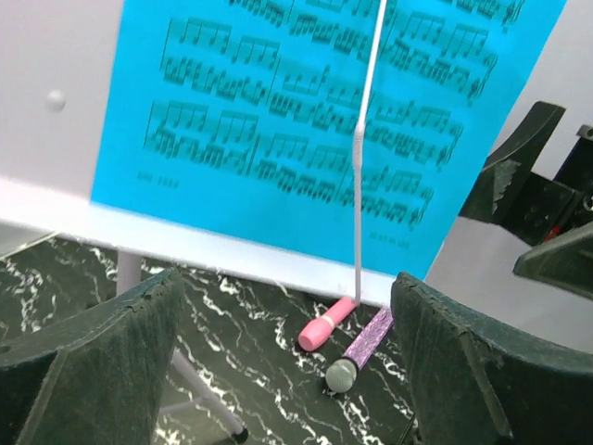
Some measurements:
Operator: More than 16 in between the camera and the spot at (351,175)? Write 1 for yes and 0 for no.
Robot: 0
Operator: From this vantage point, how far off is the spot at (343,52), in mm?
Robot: About 206 mm from the camera.
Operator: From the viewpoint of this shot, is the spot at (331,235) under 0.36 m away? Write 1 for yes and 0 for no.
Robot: 1
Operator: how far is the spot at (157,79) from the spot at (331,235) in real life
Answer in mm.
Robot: About 128 mm, straight-line.
